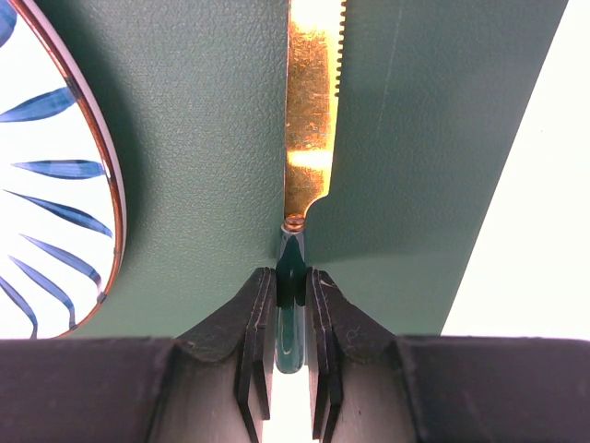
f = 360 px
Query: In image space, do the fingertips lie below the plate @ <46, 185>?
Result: yes
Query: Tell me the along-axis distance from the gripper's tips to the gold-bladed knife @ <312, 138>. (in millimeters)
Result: 17 mm
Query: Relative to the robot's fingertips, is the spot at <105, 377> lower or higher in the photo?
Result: lower
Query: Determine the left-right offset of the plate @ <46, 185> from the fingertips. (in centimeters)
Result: left: 9.2 cm
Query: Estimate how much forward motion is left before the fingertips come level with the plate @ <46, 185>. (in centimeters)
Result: 1.7 cm
